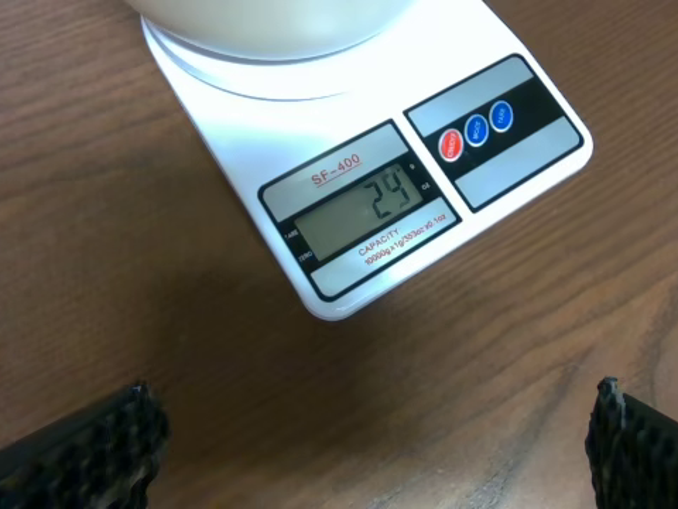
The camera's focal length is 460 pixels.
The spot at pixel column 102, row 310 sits 19.7 cm from the camera.
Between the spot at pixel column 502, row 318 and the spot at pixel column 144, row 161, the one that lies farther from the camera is the spot at pixel column 144, row 161.
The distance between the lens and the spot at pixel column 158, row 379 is 18.7 cm.
